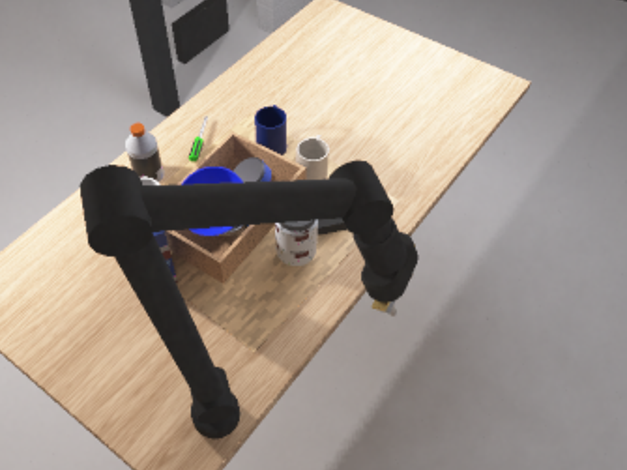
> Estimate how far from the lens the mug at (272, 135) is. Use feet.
4.8
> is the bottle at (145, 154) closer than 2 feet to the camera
no
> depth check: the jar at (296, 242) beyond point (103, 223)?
yes
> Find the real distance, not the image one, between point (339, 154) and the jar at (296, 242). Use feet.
1.1
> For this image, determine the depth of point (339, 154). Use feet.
5.0
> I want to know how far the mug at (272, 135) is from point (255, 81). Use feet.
1.0
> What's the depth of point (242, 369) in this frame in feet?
3.9
